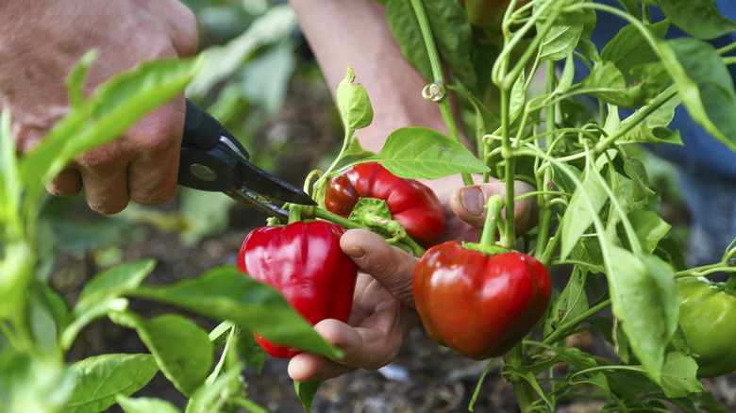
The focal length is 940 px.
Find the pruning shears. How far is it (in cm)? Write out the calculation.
Location: (229, 167)
Opposite edges: (184, 134), (311, 205)
Size in pixels = √((311 − 184)² + (205 − 134)²) = 145 px
Real size ≈ 9.8 cm
Distance = focal length × real size ÷ size in pixels = 940 × 9.8 ÷ 145 = 63.5 cm
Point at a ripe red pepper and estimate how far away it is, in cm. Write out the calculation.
Location: (302, 272)
Opposite edges: (268, 226), (343, 322)
Size in pixels = √((343 − 268)² + (322 − 226)²) = 122 px
Real size ≈ 7.6 cm
Distance = focal length × real size ÷ size in pixels = 940 × 7.6 ÷ 122 = 58.6 cm
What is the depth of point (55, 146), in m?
0.35
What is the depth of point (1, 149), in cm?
36.7
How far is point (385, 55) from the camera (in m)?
0.82
